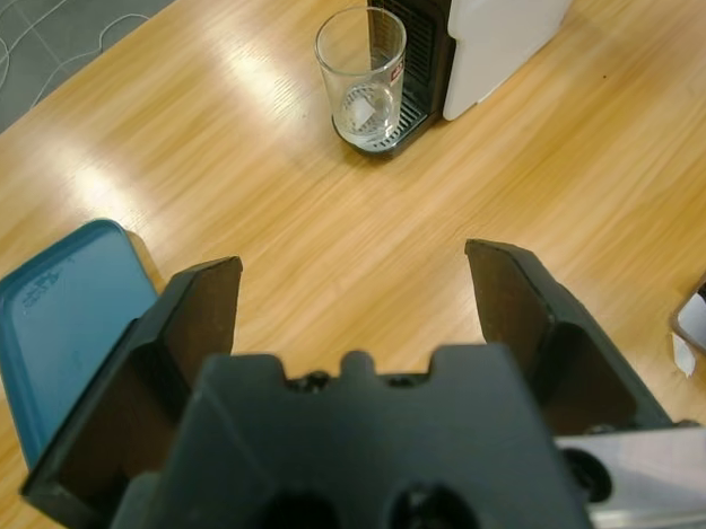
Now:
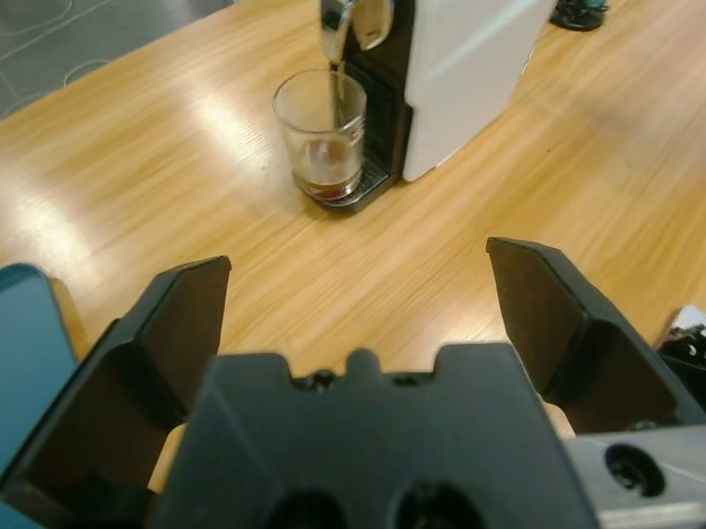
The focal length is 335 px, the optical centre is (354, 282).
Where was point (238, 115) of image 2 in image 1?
[276, 62]
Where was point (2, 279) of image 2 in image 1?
[86, 234]
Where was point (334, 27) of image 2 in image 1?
out of view
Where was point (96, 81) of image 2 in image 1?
[139, 40]
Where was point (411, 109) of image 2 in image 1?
[454, 42]
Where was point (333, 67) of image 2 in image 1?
[372, 2]
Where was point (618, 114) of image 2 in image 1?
[682, 34]
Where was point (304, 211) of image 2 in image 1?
[344, 158]
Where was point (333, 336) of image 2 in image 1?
[376, 277]
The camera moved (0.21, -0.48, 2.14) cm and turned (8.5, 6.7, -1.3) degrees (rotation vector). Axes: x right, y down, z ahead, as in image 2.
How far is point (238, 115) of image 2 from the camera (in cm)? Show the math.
Match in image 1: (276, 62)
Lens distortion: small
With the camera's turn undone = (276, 62) rotated by (-8.5, -6.7, 1.3) degrees = (246, 120)
Parallax in x = 246 - 238 = 8 px, too small to triangulate
Depth by eye ≈ 40.5 cm
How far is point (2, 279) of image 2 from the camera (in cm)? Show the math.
Match in image 1: (86, 234)
Lens distortion: too large to triangulate
Depth by eye ≈ 30.4 cm
